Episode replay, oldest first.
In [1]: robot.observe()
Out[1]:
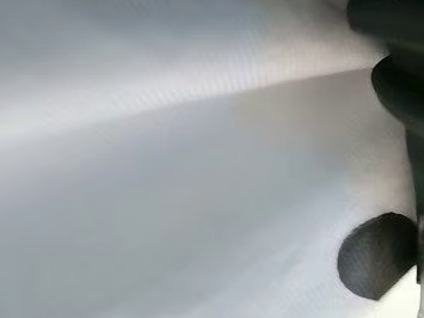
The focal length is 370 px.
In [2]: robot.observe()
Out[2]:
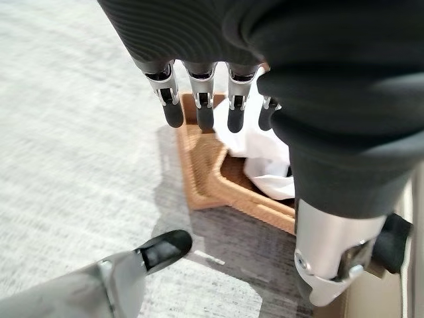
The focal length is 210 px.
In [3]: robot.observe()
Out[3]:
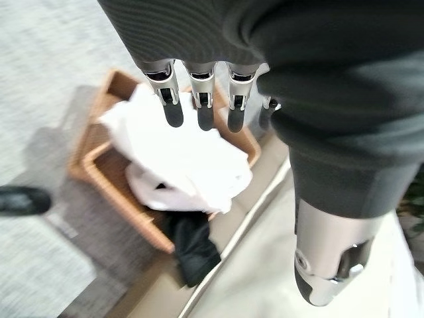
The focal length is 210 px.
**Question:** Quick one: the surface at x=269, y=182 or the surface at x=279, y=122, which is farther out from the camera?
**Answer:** the surface at x=269, y=182

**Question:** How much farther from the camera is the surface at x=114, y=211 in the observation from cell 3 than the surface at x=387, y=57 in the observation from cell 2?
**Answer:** 53.7 centimeters

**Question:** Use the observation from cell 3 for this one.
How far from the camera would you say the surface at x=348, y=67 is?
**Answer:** around 4.4 centimeters

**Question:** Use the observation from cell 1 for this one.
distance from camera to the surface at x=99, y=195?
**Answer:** around 6.9 centimeters

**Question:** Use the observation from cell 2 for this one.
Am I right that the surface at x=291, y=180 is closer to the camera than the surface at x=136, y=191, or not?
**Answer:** yep

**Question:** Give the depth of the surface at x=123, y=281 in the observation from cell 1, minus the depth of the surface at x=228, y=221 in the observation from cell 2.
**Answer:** -45.9 centimeters

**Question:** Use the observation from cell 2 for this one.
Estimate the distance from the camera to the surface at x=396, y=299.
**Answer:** around 30.7 centimeters

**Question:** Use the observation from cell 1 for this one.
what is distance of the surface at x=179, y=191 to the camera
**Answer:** around 7.1 centimeters

